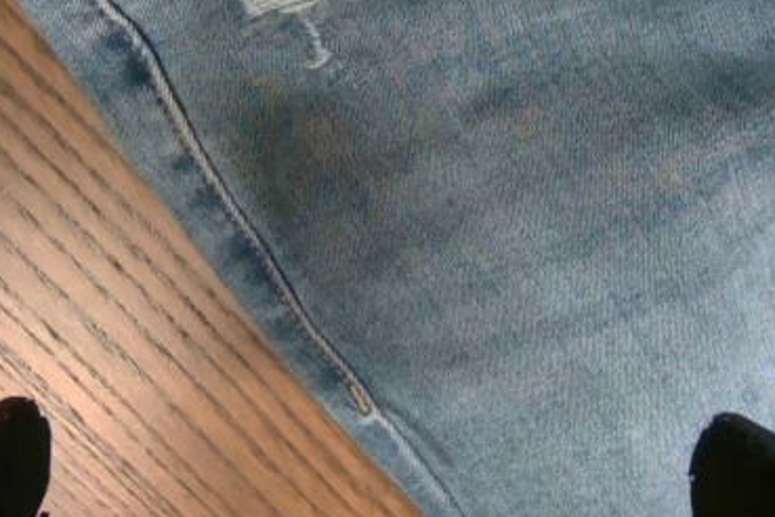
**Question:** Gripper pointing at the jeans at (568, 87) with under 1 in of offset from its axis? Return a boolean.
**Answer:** False

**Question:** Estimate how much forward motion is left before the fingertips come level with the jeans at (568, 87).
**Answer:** 8.7 cm.

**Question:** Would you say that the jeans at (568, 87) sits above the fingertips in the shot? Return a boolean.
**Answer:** True.

